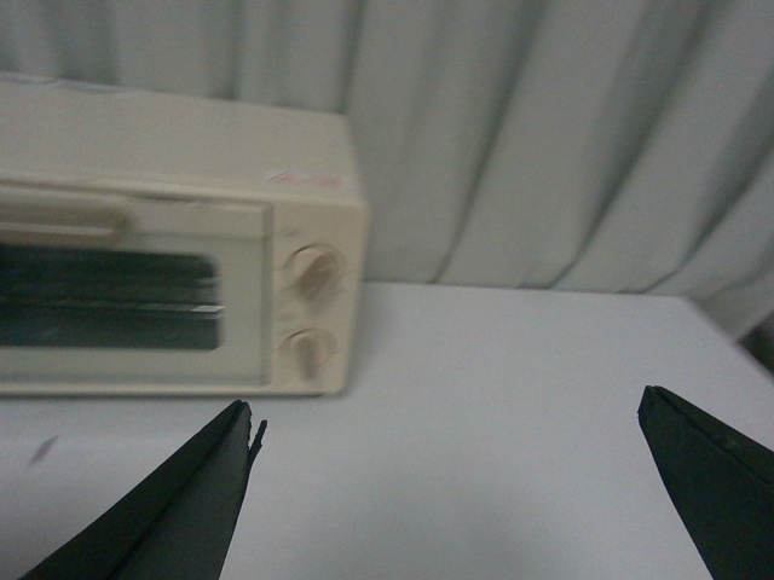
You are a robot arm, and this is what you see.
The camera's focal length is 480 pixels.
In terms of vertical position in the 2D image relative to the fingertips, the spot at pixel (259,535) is further down.
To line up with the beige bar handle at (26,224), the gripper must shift left.
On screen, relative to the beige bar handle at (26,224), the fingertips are lower.
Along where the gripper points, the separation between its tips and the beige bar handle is 17 centimeters.
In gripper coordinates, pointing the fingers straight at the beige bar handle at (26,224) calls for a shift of 21 centimeters to the left and 3 centimeters down.
